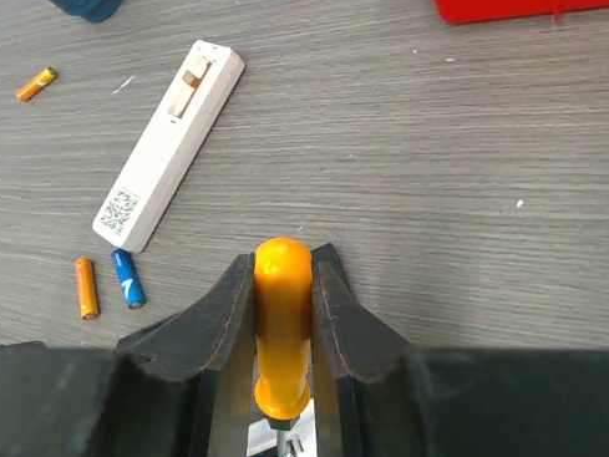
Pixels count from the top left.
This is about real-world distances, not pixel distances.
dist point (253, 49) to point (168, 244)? Roughly 14.5 centimetres
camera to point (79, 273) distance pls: Roughly 32.8 centimetres
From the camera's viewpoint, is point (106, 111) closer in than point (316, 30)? No
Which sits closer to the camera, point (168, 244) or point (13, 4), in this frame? Point (168, 244)
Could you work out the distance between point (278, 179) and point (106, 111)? Roughly 18.3 centimetres
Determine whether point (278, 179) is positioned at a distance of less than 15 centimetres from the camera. No
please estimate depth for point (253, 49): Roughly 33.2 centimetres
